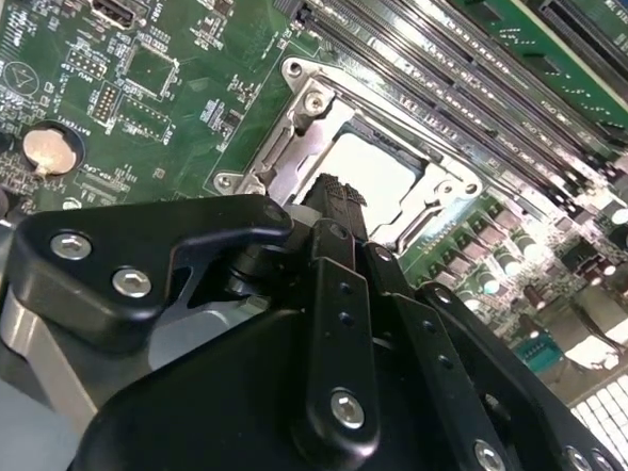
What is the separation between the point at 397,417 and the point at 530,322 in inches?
7.51

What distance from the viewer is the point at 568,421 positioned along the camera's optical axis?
0.089 m

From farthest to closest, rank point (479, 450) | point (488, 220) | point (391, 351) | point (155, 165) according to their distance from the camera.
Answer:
1. point (488, 220)
2. point (155, 165)
3. point (391, 351)
4. point (479, 450)

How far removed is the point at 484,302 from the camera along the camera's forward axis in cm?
23.0

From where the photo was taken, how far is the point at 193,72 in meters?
0.156

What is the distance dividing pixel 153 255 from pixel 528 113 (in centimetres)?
15.7

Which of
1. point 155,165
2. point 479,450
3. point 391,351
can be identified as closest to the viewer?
point 479,450

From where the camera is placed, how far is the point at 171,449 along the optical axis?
5.3cm

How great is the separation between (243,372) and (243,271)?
0.040 metres

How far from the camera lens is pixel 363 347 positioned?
0.254ft

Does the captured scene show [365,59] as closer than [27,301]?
No

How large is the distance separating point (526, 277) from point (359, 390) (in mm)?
185

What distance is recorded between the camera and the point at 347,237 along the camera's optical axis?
0.403 feet

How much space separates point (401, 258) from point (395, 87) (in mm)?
84

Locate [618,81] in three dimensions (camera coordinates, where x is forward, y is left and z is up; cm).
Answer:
(16.0, -11.5, 5.8)

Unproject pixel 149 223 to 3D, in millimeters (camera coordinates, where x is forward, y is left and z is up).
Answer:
(84, 33, 2)

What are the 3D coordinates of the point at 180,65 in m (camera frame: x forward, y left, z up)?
(0.154, 0.050, 0.063)

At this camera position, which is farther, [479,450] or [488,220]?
[488,220]

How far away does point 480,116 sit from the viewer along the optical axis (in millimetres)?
170

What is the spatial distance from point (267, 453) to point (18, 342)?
4.7 cm

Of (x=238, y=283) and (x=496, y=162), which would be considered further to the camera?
(x=496, y=162)

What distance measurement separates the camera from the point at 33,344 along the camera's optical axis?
0.069m

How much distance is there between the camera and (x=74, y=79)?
15.5cm
